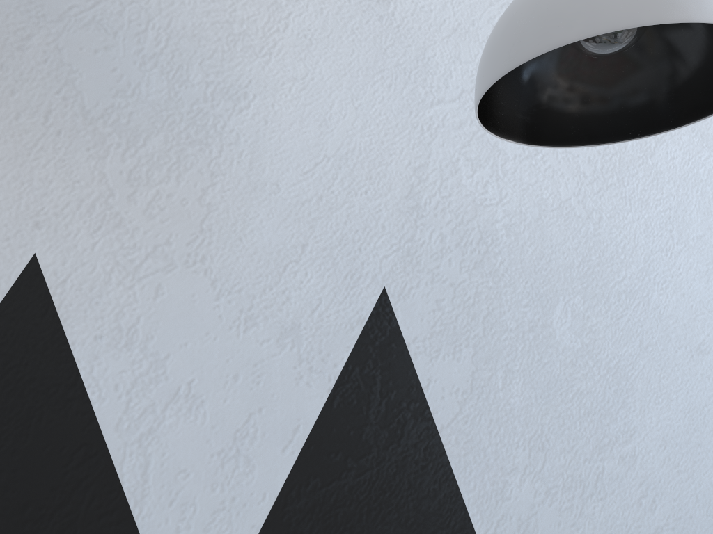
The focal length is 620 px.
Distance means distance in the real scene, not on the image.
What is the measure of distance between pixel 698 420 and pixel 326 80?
58 cm

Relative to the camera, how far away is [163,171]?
57 centimetres

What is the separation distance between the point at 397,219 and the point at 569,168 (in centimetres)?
23

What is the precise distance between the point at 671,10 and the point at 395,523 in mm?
483

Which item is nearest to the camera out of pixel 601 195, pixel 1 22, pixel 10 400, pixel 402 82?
pixel 10 400

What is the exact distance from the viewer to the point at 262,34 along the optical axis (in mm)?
622

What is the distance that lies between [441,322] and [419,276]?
54mm

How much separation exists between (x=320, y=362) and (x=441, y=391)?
13 centimetres

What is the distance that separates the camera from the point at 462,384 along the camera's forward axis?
64 cm

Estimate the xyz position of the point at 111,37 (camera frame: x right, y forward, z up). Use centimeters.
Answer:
(-23, 57, 22)

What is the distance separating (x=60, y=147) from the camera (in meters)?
0.54

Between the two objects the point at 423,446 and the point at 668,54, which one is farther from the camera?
the point at 423,446

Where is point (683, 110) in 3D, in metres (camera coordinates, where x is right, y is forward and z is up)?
(0.27, 0.51, 0.13)

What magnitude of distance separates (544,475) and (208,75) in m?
0.54

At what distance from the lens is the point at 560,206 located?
0.71m

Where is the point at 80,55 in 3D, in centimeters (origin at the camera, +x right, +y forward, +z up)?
(-25, 56, 20)

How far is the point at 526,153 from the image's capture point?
0.71 metres

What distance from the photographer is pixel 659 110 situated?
523 millimetres

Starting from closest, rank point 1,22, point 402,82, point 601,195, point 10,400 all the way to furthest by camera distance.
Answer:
point 10,400, point 1,22, point 402,82, point 601,195

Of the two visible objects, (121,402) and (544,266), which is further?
(544,266)

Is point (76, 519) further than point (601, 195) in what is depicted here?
No

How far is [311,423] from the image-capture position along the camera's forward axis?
0.58m

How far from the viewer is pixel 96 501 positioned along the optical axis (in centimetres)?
51
